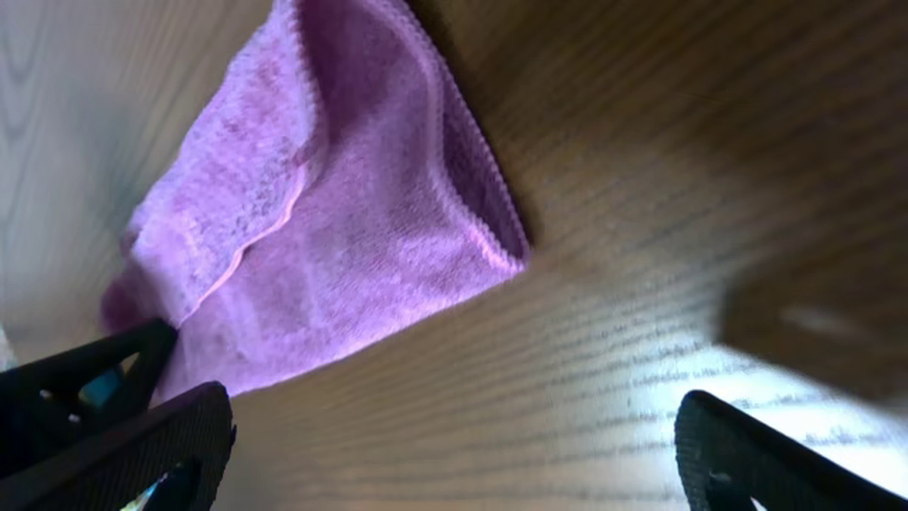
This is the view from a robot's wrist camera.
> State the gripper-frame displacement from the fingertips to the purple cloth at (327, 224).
left by 1.8 inches; up by 0.4 inches; forward by 3.3 inches
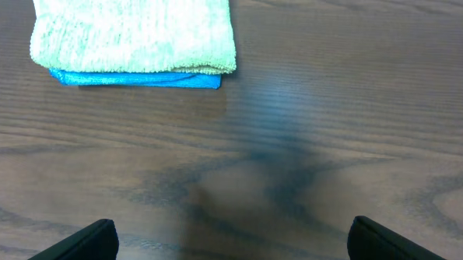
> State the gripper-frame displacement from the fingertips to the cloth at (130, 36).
left by 3.1 inches; up by 2.3 inches; forward by 6.0 inches
